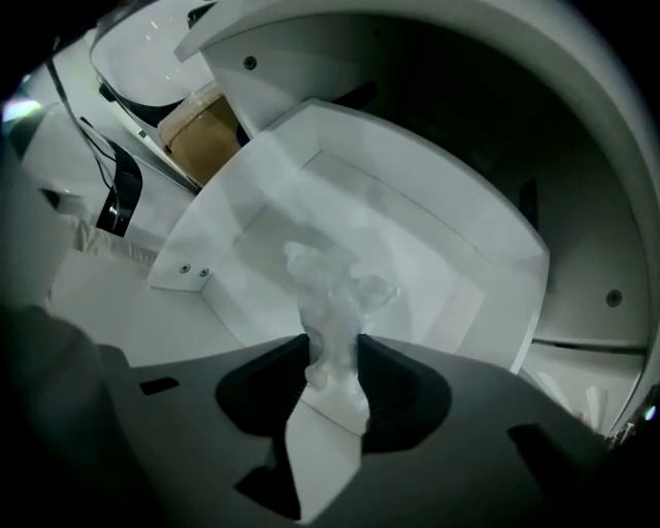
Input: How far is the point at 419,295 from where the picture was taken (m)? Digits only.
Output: 0.167
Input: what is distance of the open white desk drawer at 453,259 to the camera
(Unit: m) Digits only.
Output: 0.171
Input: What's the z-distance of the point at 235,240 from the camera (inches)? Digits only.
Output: 7.9
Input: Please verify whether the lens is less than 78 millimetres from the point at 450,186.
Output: no
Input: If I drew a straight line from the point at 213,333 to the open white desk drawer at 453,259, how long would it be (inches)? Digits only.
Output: 12.3
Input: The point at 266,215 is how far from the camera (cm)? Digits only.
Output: 20.4
